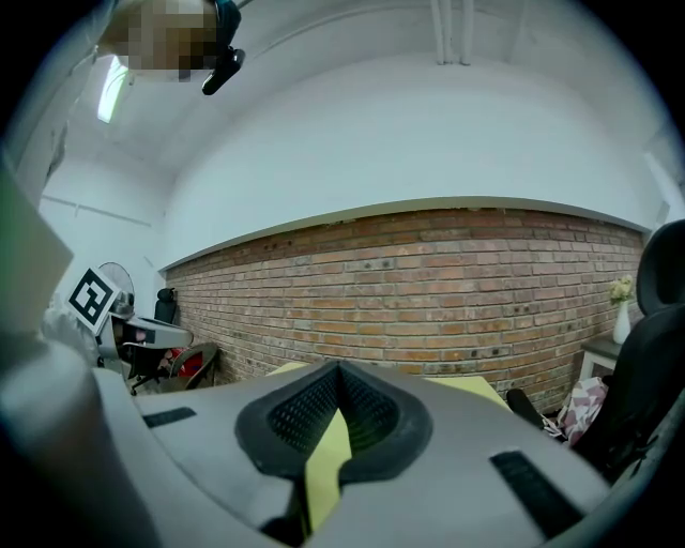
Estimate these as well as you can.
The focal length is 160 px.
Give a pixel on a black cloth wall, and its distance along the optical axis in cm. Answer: I can't see the black cloth wall here.
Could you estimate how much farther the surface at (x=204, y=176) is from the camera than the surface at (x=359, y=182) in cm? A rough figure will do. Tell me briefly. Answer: The surface at (x=204, y=176) sits deeper in the scene than the surface at (x=359, y=182), by 52 cm.
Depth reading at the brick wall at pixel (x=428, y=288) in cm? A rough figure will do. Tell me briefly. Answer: Along the camera's viewing axis, the brick wall at pixel (x=428, y=288) is 65 cm out.
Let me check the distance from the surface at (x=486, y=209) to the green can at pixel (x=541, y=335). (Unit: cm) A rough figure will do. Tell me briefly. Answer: I don't see the green can anywhere in the frame.
